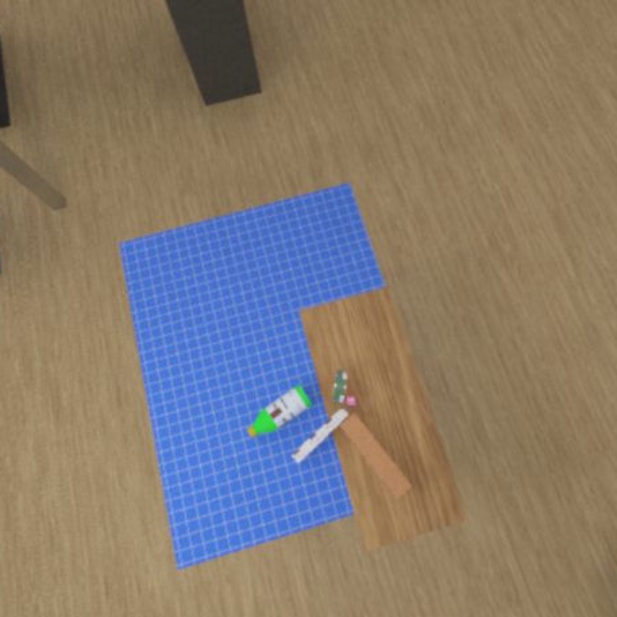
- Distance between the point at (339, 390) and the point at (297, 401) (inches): 4.4
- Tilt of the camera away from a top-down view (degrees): 17
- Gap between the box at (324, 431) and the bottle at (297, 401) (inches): 2.3
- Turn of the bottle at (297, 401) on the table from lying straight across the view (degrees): 34
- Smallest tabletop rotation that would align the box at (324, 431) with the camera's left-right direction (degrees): 42
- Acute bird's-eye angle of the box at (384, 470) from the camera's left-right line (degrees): 52
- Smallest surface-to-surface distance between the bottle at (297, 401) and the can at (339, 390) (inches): 2.0
